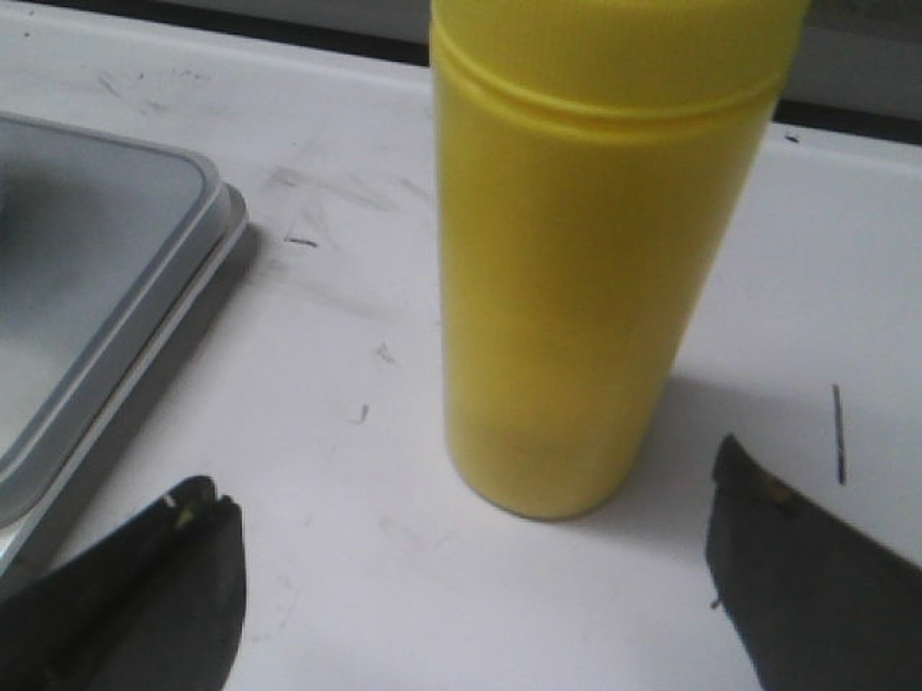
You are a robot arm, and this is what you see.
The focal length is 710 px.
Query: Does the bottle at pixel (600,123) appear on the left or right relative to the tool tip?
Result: right
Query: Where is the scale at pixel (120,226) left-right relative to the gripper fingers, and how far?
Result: left by 4.7 in
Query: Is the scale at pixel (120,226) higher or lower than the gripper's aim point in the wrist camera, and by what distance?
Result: up by 0.7 in
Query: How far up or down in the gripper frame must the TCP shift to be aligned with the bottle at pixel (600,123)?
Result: up by 2.4 in
